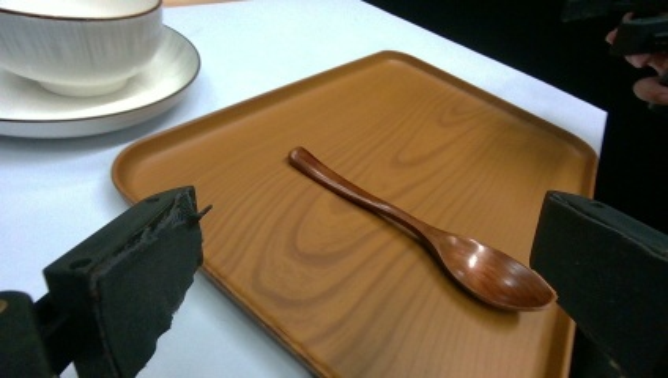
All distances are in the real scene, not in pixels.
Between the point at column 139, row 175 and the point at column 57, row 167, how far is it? Roughly 4.6 cm in a straight line.
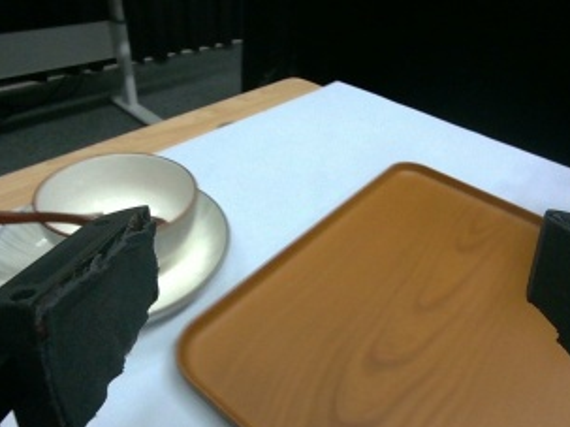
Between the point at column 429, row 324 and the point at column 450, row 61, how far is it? Roughly 97.2 cm in a straight line.
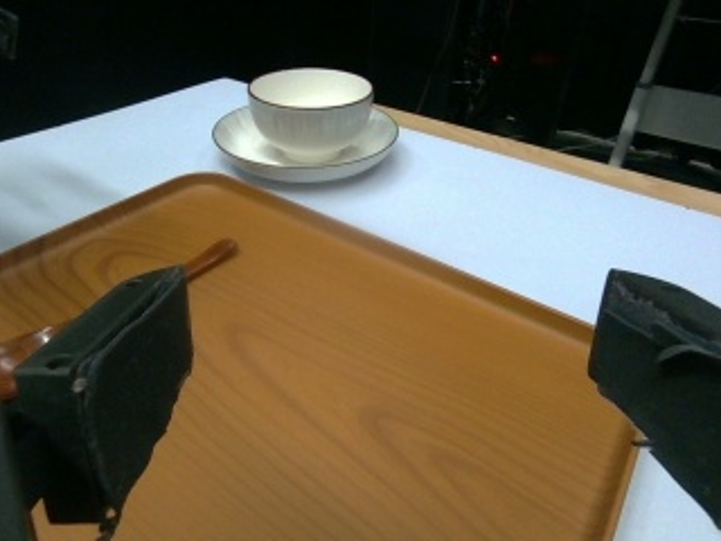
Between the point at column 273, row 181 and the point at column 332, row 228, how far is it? Roughly 10.4 cm in a straight line.
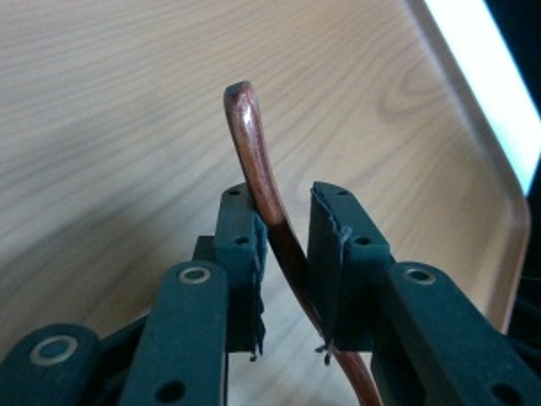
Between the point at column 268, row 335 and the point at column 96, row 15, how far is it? Roughly 12.3 cm in a straight line.
